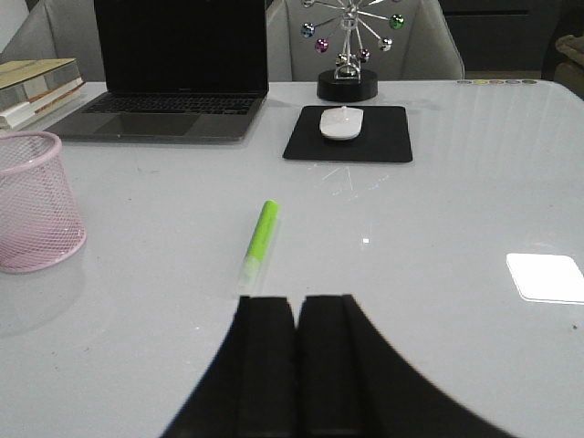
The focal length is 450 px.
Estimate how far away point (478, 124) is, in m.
0.648
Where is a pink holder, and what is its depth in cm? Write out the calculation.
Position in the image: (31, 203)
Edge pixels: (43, 131), (43, 268)
Span in the image = 268 - 131 = 137 px
Real span ≈ 12.5 cm
Depth = focal length × real span / span in the image = 450 × 12.5 / 137 = 41.1 cm
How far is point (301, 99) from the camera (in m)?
0.779
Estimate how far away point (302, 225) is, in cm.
44.5
